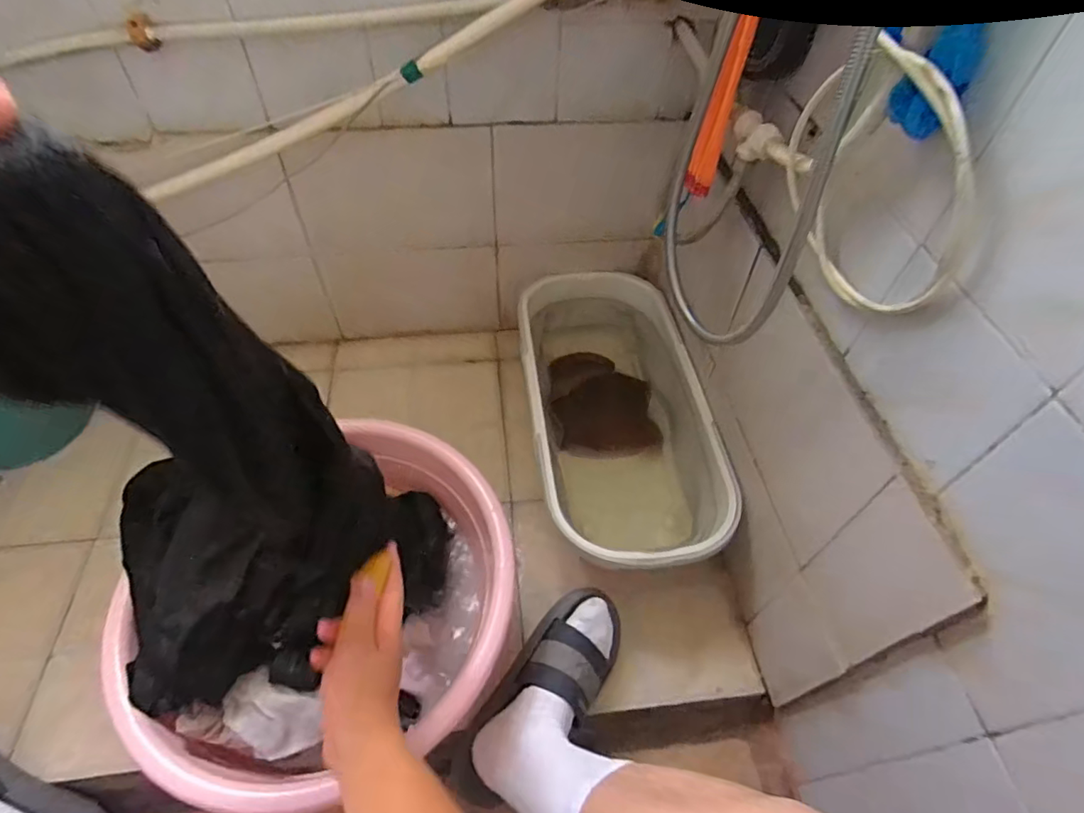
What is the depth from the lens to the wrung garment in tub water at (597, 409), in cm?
97.3
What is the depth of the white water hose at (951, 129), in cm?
44.2
